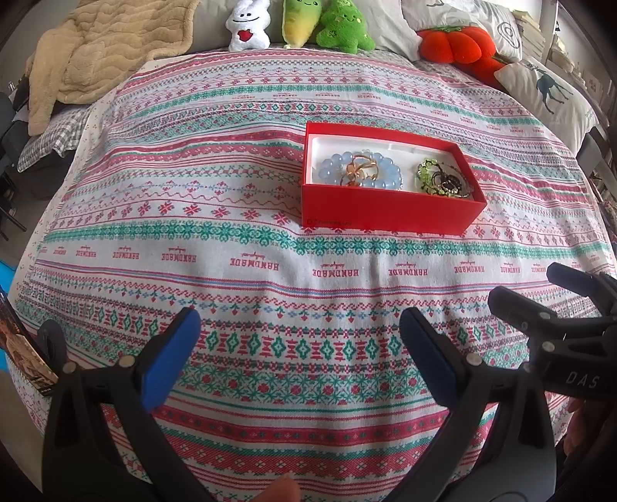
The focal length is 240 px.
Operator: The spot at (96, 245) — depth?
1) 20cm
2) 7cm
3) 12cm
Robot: 1)
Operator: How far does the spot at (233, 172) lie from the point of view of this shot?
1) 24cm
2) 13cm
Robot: 1)
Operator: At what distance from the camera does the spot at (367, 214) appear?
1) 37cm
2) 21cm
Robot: 2)
